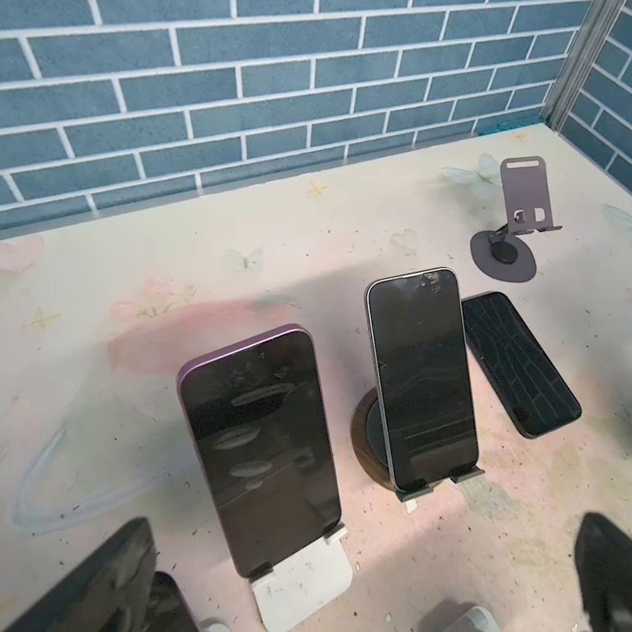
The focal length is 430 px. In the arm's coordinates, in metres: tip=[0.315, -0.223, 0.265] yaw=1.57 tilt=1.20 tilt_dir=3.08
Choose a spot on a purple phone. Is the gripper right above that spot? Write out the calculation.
Purple phone: at (248, 390)
Spot straight below the gripper: (305, 627)
Gap right in the picture ≈ -0.043 m
Gap up in the picture ≈ 0.080 m
Picture right, in the arm's axes = (cos(yaw), sin(yaw)) = (cos(1.57), sin(1.57)) = (0.001, 1.000)
Picture up, in the arm's axes = (-sin(yaw), cos(yaw)) = (-1.000, 0.001)
Move = gap right × picture right + gap up × picture up = -0.043 × (0.001, 1.000) + 0.080 × (-1.000, 0.001) = (-0.080, -0.043) m
Target = tip + move = (0.315, -0.223) + (-0.080, -0.043) = (0.235, -0.266) m
Distance to move = √((-0.080)² + (-0.043)²) = 0.091 m
Lined up (within 0.02 m)? 0.091 ≥ 0.02, so no
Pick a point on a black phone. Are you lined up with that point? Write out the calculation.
Black phone: at (536, 396)
Spot straight below the gripper: (305, 627)
Gap right in the picture ≈ 0.205 m
Gap up in the picture ≈ 0.165 m
Picture right, in the arm's axes = (cos(yaw), sin(yaw)) = (cos(1.57), sin(1.57)) = (0.001, 1.000)
Picture up, in the arm's axes = (-sin(yaw), cos(yaw)) = (-1.000, 0.001)
Move = gap right × picture right + gap up × picture up = 0.205 × (0.001, 1.000) + 0.165 × (-1.000, 0.001) = (-0.165, 0.205) m
Target = tip + move = (0.315, -0.223) + (-0.165, 0.205) = (0.150, -0.018) m
Distance to move = √((-0.165)² + 0.205²) = 0.263 m
Lined up (within 0.02 m)? 0.263 ≥ 0.02, so no
